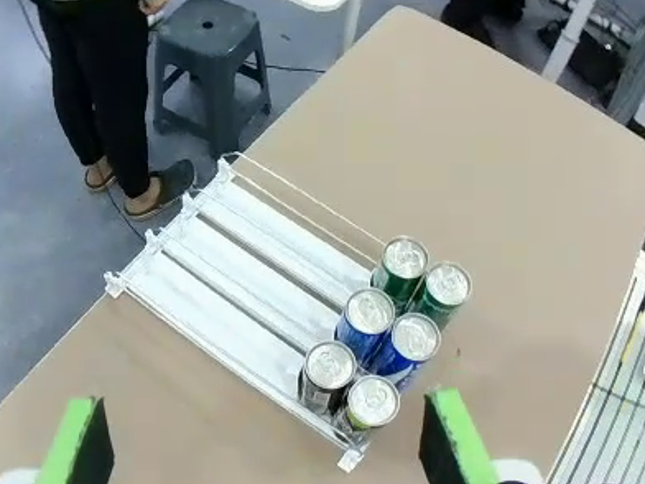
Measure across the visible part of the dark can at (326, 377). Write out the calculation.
True size ≈ 4.8 cm
Edge pixels: (303, 365), (345, 387)
Size in pixels = sqrt((345 - 303)^2 + (387 - 365)^2) = 47 px
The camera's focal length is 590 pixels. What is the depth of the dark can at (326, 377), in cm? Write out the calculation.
Distance = focal length * true size / size in pixels = 590 * 4.8 / 47 = 60.3 cm
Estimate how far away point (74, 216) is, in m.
1.838
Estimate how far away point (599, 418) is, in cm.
78.8
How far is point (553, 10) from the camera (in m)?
2.545
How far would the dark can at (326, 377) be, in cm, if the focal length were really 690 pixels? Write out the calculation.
Distance = focal length * true size / size in pixels = 690 * 4.8 / 47 = 70.5 cm
